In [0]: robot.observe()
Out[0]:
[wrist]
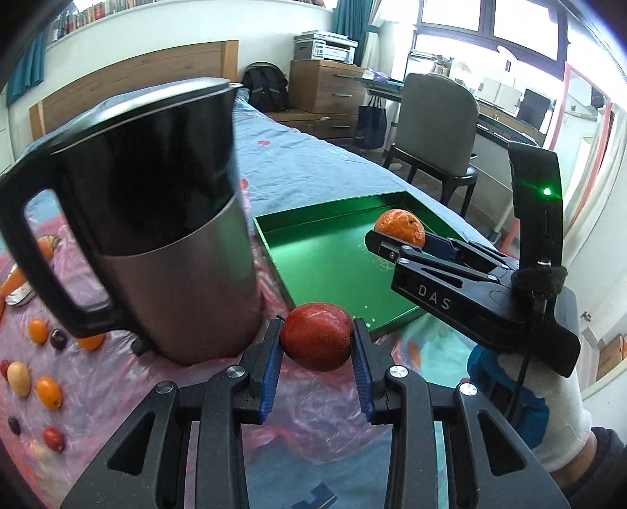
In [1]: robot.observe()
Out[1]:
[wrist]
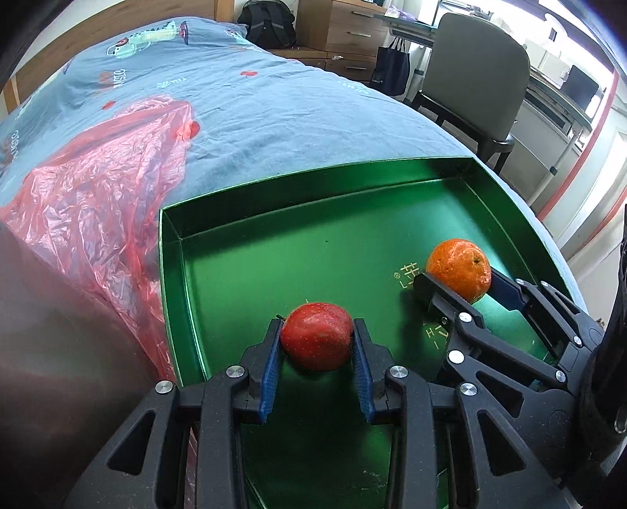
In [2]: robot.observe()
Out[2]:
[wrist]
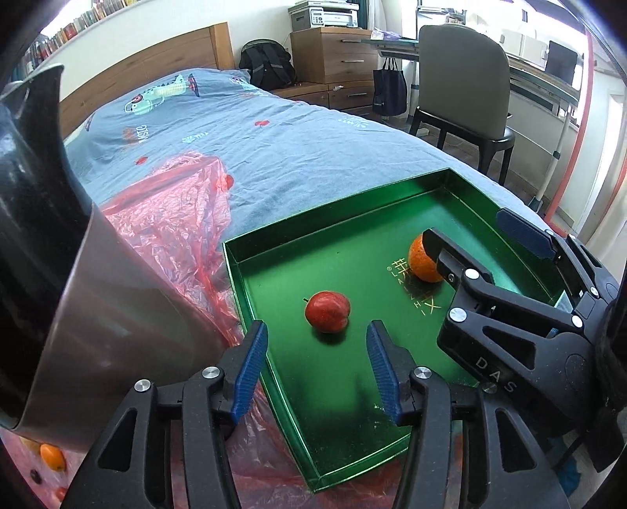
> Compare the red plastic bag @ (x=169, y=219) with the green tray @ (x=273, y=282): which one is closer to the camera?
The green tray
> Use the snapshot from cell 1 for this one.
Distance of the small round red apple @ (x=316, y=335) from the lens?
Around 9.8 centimetres
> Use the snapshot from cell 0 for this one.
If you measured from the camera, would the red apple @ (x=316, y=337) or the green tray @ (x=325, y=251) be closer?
The red apple
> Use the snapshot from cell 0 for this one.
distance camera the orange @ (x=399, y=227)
Around 18.1 centimetres
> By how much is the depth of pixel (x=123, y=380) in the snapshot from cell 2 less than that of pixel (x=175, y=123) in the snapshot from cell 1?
16.3 centimetres
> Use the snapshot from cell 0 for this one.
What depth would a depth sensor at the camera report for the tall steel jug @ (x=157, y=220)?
Around 10.6 centimetres
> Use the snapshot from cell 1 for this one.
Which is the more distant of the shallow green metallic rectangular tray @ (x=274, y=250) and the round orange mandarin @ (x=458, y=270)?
The shallow green metallic rectangular tray
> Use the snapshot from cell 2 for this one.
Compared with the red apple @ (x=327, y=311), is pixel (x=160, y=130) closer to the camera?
No
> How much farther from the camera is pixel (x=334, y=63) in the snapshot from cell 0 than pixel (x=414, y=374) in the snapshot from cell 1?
116.1 centimetres
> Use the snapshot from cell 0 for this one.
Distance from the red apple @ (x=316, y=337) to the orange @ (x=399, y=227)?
Around 12.2 centimetres
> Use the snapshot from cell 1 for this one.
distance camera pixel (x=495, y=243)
Around 18.5 centimetres
